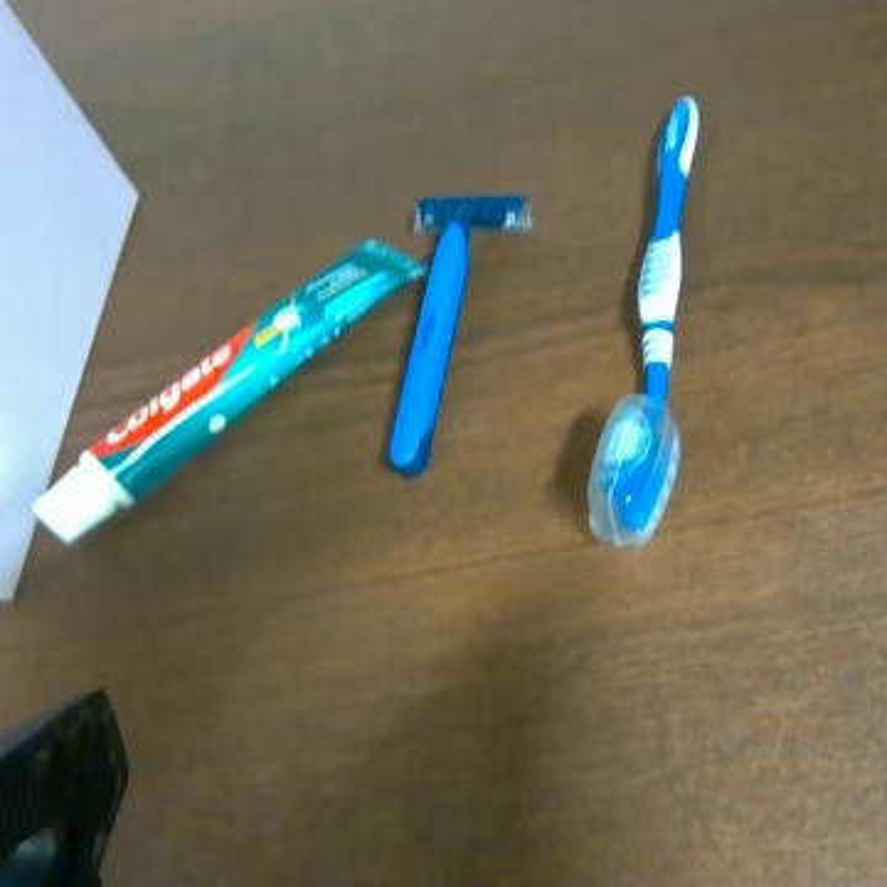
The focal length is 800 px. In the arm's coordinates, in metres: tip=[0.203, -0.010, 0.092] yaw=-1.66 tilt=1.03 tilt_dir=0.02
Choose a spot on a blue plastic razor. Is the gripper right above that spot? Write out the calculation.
Blue plastic razor: pixel (498, 210)
Spot straight below the gripper: (583, 849)
Offset right in the picture ≈ -0.021 m
Offset up in the picture ≈ 0.207 m
Picture right, in the arm's axes = (cos(yaw), sin(yaw)) = (cos(-1.66), sin(-1.66)) = (-0.089, -0.996)
Picture up, in the arm's axes = (-sin(yaw), cos(yaw)) = (0.996, -0.089)
Move = offset right * picture right + offset up * picture up = -0.021 * (-0.089, -0.996) + 0.207 * (0.996, -0.089) = (0.208, 0.002) m
New position = tip + move = (0.203, -0.010) + (0.208, 0.002) = (0.411, -0.008) m
Length of the move = sqrt(0.208^2 + 0.002^2) = 0.208 m
Lined up (within 0.02 m)? 0.208 >= 0.02, so no
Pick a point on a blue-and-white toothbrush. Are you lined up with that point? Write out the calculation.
Blue-and-white toothbrush: pixel (629, 476)
Spot straight below the gripper: (583, 849)
Offset right in the picture ≈ 0.018 m
Offset up in the picture ≈ 0.084 m
Picture right, in the arm's axes = (cos(yaw), sin(yaw)) = (cos(-1.66), sin(-1.66)) = (-0.089, -0.996)
Picture up, in the arm's axes = (-sin(yaw), cos(yaw)) = (0.996, -0.089)
Move = offset right * picture right + offset up * picture up = 0.018 * (-0.089, -0.996) + 0.084 * (0.996, -0.089) = (0.082, -0.025) m
New position = tip + move = (0.203, -0.010) + (0.082, -0.025) = (0.285, -0.035) m
Length of the move = sqrt(0.082^2 + (-0.025)^2) = 0.086 m
Lined up (within 0.02 m)? 0.086 >= 0.02, so no
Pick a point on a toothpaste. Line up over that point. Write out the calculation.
Toothpaste: pixel (176, 422)
Spot straight below the gripper: (583, 849)
Offset right in the picture ≈ -0.119 m
Offset up in the picture ≈ 0.118 m
Picture right, in the arm's axes = (cos(yaw), sin(yaw)) = (cos(-1.66), sin(-1.66)) = (-0.089, -0.996)
Picture up, in the arm's axes = (-sin(yaw), cos(yaw)) = (0.996, -0.089)
Move = offset right * picture right + offset up * picture up = -0.119 * (-0.089, -0.996) + 0.118 * (0.996, -0.089) = (0.128, 0.108) m
New position = tip + move = (0.203, -0.010) + (0.128, 0.108) = (0.331, 0.098) m
Length of the move = sqrt(0.128^2 + 0.108^2) = 0.167 m
Lined up already (within 0.02 m)? 0.167 >= 0.02, so no
